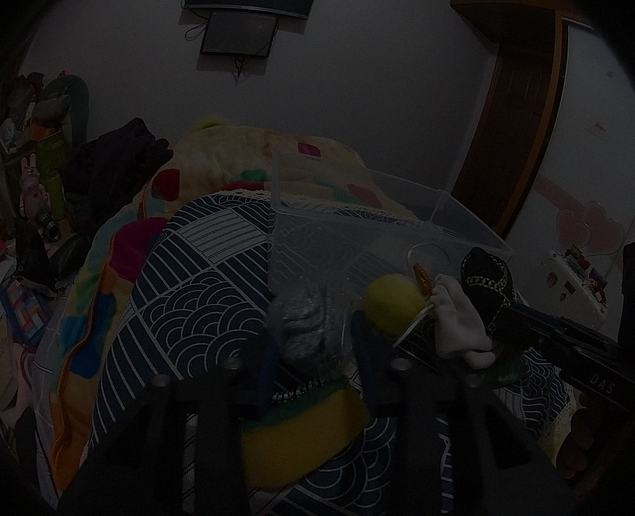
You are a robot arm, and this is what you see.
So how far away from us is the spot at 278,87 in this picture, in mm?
1189 millimeters.

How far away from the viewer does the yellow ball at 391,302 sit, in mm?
155 millimeters.

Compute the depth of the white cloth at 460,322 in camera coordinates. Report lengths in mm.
137 millimeters.

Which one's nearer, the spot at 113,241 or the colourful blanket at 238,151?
The spot at 113,241.

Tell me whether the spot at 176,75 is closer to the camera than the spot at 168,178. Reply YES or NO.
NO.

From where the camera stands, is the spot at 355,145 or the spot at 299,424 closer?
The spot at 299,424.

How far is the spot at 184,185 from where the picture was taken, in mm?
508 millimeters.

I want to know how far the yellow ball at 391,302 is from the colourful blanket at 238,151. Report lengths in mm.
636 millimeters.

